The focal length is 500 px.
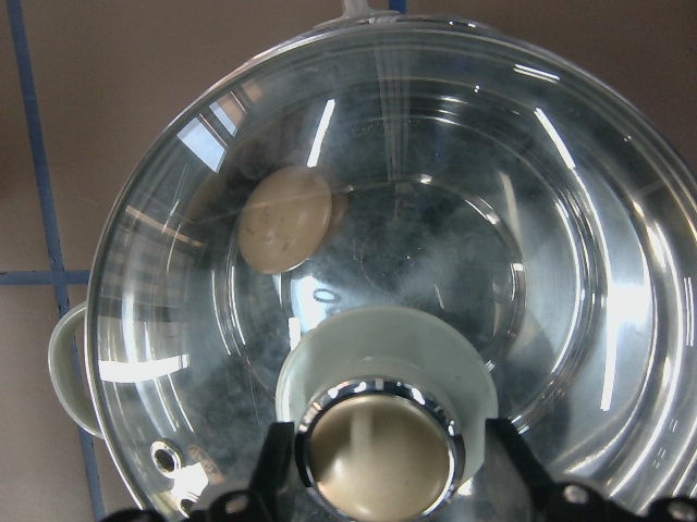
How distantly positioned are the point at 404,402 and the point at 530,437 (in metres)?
0.163

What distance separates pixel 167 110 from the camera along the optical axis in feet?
1.039

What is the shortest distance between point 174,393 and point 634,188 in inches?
8.04

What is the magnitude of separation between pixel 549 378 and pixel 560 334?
0.025 meters

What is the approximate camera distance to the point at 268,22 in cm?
29.8

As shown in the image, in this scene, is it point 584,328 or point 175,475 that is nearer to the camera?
point 175,475

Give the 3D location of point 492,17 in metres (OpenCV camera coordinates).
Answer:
(0.078, -0.135, 0.283)

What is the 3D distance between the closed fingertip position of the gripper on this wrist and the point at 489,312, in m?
0.136

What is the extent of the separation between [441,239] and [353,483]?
164 mm

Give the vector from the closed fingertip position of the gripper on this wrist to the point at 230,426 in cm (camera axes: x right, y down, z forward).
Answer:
(-7.0, 2.1, 8.0)

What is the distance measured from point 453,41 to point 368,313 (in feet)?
0.317

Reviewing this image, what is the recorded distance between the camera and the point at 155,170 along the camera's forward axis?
189 mm

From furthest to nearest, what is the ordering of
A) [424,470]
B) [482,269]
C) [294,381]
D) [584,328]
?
1. [482,269]
2. [584,328]
3. [294,381]
4. [424,470]

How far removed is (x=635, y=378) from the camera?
0.204 meters

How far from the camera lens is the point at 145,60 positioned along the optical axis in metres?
0.312

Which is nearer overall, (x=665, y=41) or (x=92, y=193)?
(x=665, y=41)

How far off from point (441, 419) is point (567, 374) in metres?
0.147

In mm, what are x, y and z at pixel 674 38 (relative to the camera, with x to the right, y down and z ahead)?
(175, -120, 274)

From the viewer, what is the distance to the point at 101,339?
0.670 feet

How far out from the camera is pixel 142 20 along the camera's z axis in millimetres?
307

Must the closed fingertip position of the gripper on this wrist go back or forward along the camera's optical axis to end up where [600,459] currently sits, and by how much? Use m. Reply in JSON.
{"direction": "forward", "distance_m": 0.052}

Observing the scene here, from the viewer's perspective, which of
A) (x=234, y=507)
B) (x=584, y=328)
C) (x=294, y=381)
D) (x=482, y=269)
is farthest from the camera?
(x=482, y=269)

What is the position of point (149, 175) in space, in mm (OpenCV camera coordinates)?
(-77, -31, 190)

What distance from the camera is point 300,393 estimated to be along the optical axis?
155mm

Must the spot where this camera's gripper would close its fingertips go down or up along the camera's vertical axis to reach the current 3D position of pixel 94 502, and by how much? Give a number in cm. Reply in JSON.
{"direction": "down", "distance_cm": 13.1}

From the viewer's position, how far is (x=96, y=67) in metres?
0.317

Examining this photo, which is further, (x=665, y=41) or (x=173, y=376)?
(x=665, y=41)
